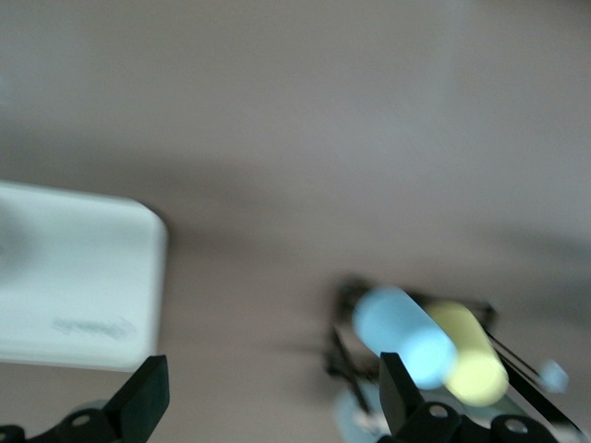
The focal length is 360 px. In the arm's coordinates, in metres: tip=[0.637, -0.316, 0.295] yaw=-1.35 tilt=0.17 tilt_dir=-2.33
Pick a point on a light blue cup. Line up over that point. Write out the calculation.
Light blue cup: at (391, 323)
Going straight down, the gripper lands at: (267, 220)
Error right in the picture: about 0.124 m
Error up in the picture: about -0.090 m
Picture right, in the arm's axes = (cos(yaw), sin(yaw)) = (cos(-1.35), sin(-1.35)) = (0.219, -0.976)
Picture up, in the arm's axes = (-sin(yaw), cos(yaw)) = (0.976, 0.219)
Move = error right * picture right + error up * picture up = 0.124 * (0.219, -0.976) + (-0.090) * (0.976, 0.219) = (-0.061, -0.141) m
Goal = tip + move = (0.637, -0.316) + (-0.061, -0.141) = (0.576, -0.457) m
Length of the move = sqrt((-0.061)^2 + (-0.141)^2) = 0.154 m
Lined up before moving (within 0.02 m)? 0.154 >= 0.02, so no
